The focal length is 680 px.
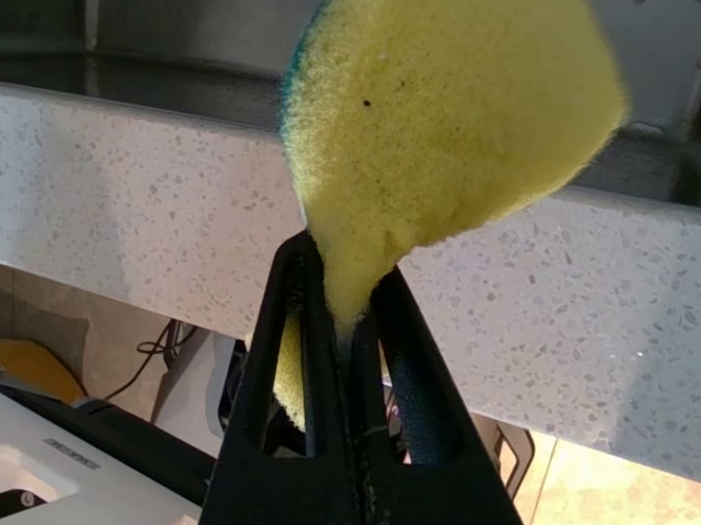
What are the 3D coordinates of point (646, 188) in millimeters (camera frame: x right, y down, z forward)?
(124, -31, 308)

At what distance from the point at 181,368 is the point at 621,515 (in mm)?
811

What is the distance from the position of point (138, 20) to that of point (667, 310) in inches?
19.12

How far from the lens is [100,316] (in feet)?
5.031

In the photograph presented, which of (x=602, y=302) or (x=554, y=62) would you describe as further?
(x=602, y=302)

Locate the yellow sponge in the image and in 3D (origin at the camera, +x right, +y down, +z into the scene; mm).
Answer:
[446, 93], at (13, -24, 101)

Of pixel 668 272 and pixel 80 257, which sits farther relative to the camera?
pixel 80 257

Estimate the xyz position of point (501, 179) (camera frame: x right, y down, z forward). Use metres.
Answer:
(0.022, -0.012, 0.105)

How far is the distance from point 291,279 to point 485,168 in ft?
0.115

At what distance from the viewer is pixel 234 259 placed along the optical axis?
338mm

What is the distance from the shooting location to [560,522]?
4.178 ft

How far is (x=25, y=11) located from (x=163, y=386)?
815 mm

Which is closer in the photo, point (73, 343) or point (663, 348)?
point (663, 348)

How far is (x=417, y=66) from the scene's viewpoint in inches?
3.92

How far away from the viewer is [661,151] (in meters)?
0.438

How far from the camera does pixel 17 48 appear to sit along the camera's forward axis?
0.533 m

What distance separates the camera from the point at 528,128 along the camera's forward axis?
10.5 cm

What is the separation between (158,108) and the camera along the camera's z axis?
1.144ft
